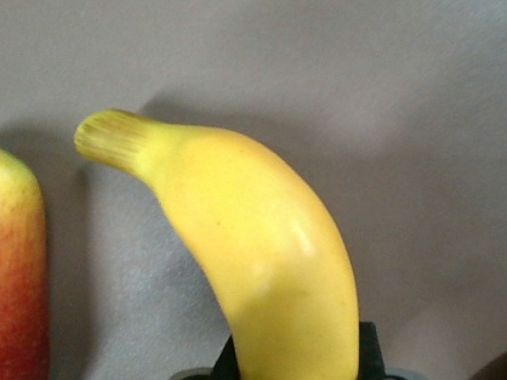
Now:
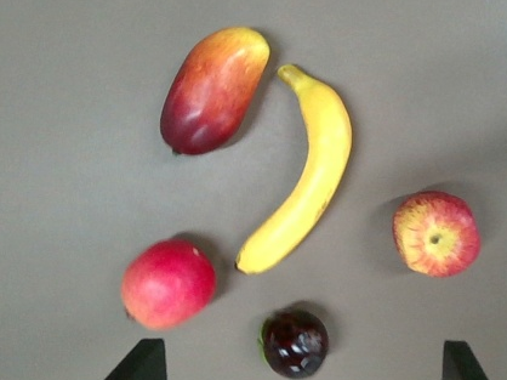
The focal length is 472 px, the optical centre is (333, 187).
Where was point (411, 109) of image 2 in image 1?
[434, 170]
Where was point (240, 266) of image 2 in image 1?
out of view
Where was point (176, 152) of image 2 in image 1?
out of view
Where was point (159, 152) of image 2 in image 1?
out of view
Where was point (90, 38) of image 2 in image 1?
out of view
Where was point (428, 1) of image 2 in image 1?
out of view
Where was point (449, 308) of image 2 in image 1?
out of view
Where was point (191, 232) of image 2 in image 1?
out of view
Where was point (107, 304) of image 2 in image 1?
out of view
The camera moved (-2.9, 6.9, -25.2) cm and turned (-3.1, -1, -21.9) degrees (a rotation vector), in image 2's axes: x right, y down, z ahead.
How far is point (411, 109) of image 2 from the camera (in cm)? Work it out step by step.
Same point in image 1: (434, 170)
Lens distortion: small
Corrected for the turn = (434, 170) rotated by (3.1, 1, 21.9) degrees = (446, 186)
Shift in y = 186 - 109 = 77 px
Pixels from centre = 186 - 187 = -1 px
Depth = (focal length · move down - pixels from centre · move ahead) / shift = (472 · 6.9 - (-1) · (-25.2)) / 77 = (3256.8 - 25.2) / 77 = 3231.6 / 77 = 42.0 cm
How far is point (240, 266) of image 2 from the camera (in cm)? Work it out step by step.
Same point in image 1: out of view, so can't triangulate
Depth by eye ≈ 42.5 cm
